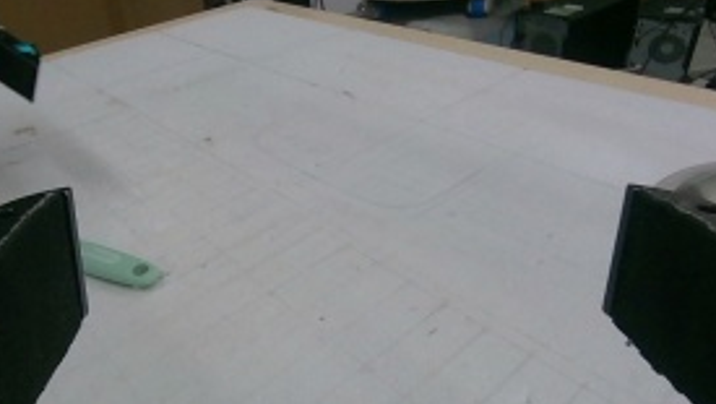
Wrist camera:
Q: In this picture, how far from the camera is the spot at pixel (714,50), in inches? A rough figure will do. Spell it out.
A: Ninety-one inches.
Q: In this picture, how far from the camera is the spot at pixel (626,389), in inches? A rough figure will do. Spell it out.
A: Eight inches.
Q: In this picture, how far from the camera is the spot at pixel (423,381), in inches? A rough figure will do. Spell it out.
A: Eight inches.
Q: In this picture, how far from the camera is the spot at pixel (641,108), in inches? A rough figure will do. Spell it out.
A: Sixteen inches.
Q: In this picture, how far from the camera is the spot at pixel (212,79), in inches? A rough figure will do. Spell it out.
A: Nineteen inches.
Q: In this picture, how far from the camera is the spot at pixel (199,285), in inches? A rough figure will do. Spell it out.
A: Ten inches.
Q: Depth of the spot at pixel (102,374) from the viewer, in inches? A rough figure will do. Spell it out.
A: Eight inches.
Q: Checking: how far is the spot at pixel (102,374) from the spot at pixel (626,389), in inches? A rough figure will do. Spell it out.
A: Seven inches.
